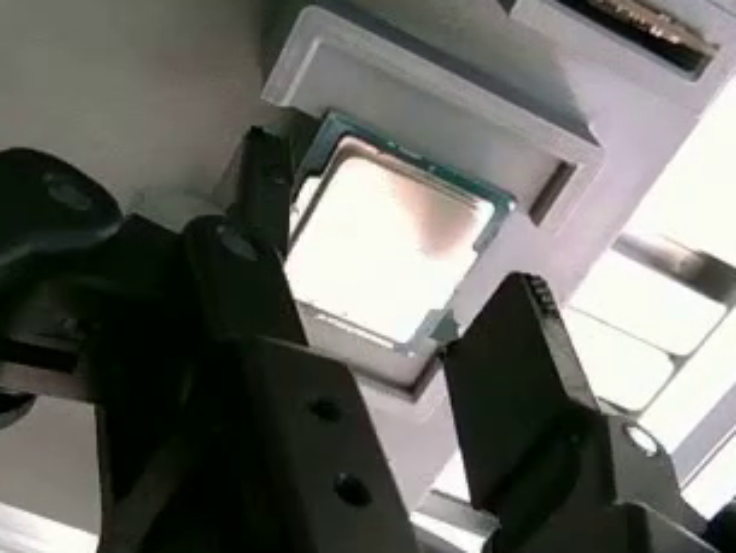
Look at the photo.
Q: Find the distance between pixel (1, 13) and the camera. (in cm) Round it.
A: Looks like 16 centimeters.
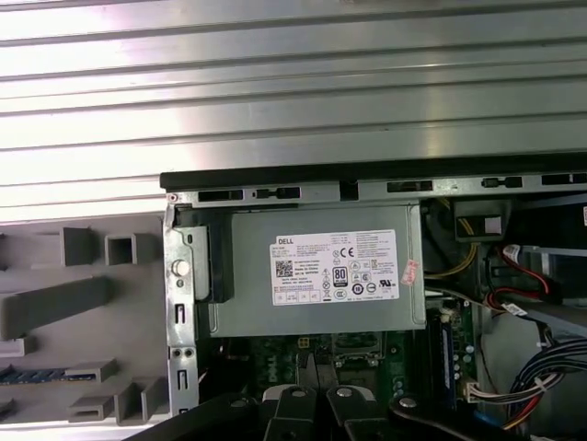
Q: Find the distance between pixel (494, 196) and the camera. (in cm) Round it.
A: Looks like 22 centimeters.
